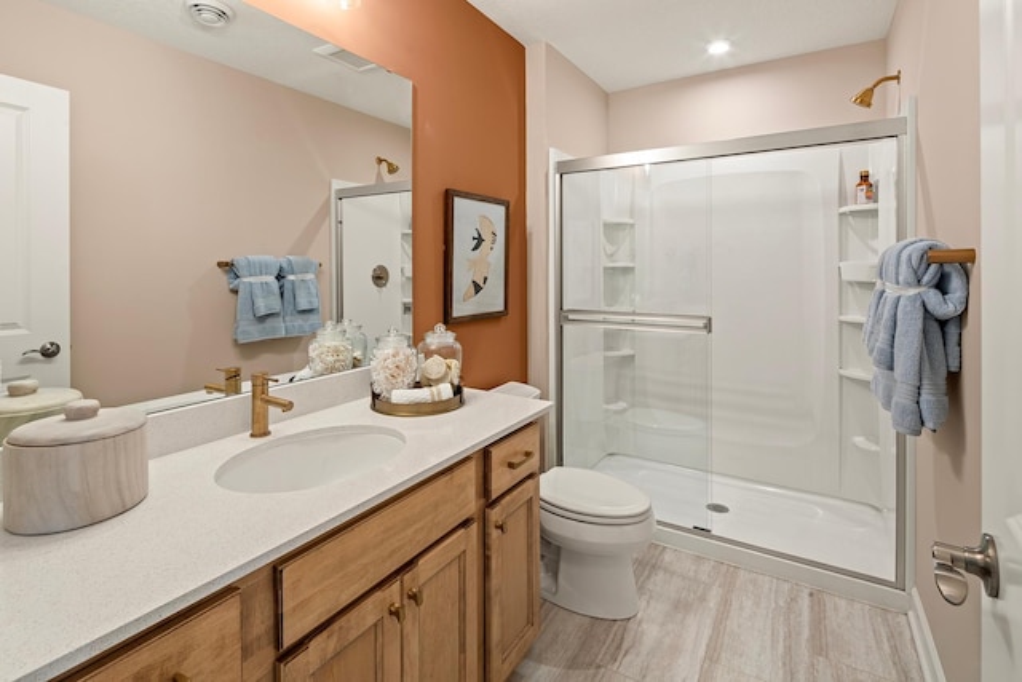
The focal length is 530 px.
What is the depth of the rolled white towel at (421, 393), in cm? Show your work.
Endpoints: (389, 399), (453, 391)
Physical size: about 20.4 cm
Size in pixels = sqrt((453 - 389)^2 + (399 - 391)^2) = 64 px
Distance = focal length * physical size / size in pixels = 530 * 20.4 / 64 = 168.9 cm
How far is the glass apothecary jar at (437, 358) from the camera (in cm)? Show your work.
Endpoints: (440, 322), (439, 383)
Physical size: about 21.5 cm
Size in pixels = sqrt((440 - 439)^2 + (383 - 322)^2) = 61 px
Distance = focal length * physical size / size in pixels = 530 * 21.5 / 61 = 186.8 cm
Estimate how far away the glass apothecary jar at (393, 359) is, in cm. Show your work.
Endpoints: (389, 330), (389, 397)
Physical size: about 21.8 cm
Size in pixels = 397 - 330 = 67 px
Distance = focal length * physical size / size in pixels = 530 * 21.8 / 67 = 172.4 cm
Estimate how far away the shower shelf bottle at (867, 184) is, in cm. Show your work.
Endpoints: (865, 169), (865, 204)
Physical size: about 16.9 cm
Size in pixels = 204 - 169 = 35 px
Distance = focal length * physical size / size in pixels = 530 * 16.9 / 35 = 255.9 cm
